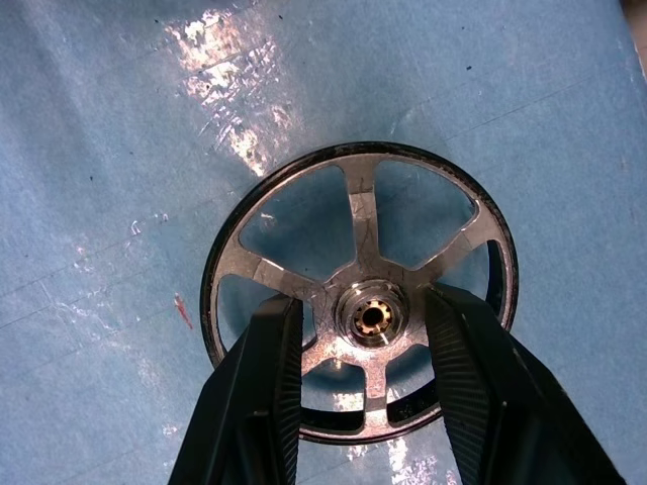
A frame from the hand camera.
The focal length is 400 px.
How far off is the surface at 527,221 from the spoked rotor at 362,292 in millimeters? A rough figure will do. About 66 mm.
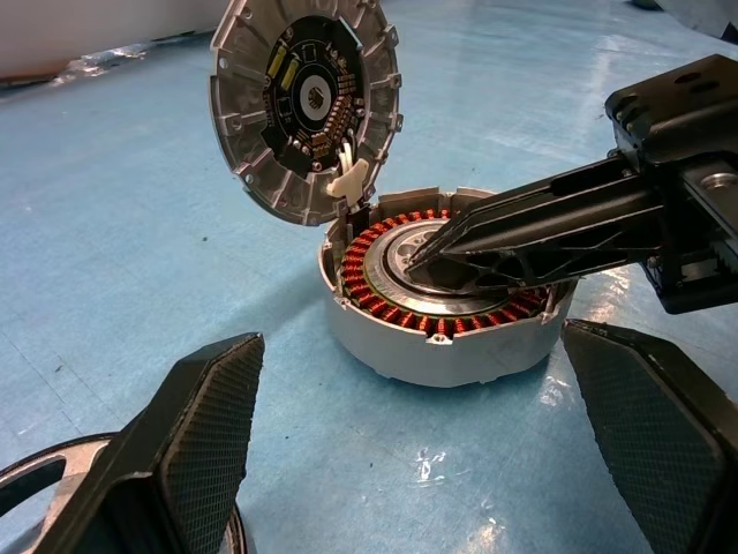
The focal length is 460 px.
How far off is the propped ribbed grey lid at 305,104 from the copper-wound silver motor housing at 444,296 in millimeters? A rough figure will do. About 86 mm.
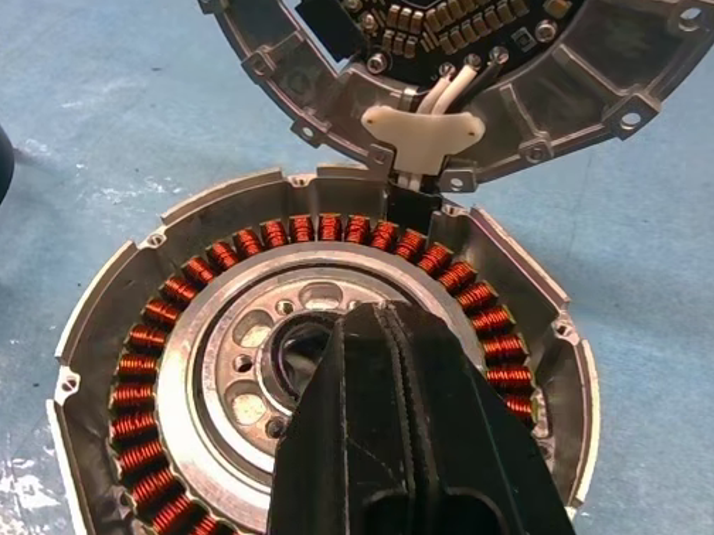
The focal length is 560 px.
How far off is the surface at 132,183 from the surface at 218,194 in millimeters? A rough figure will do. About 68 mm.
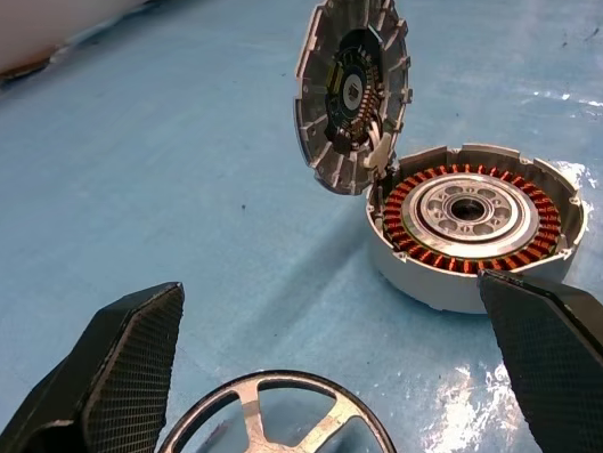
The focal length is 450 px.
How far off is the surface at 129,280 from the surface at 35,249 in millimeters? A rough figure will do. About 78 mm.
